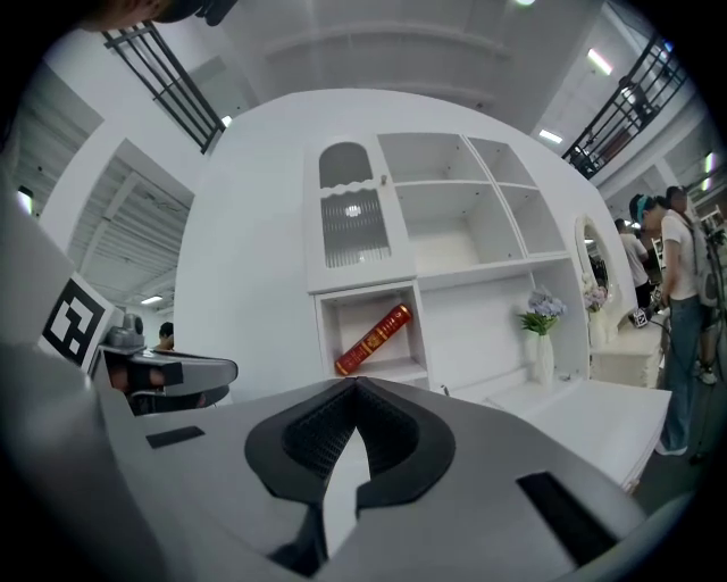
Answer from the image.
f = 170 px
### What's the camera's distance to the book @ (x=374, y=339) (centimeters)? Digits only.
47.5

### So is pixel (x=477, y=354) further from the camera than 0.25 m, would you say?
Yep

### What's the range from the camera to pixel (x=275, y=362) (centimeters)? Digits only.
66.2

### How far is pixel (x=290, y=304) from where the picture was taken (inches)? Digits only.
27.8

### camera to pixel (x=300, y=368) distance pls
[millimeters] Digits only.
651

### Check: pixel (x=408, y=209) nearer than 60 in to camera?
Yep

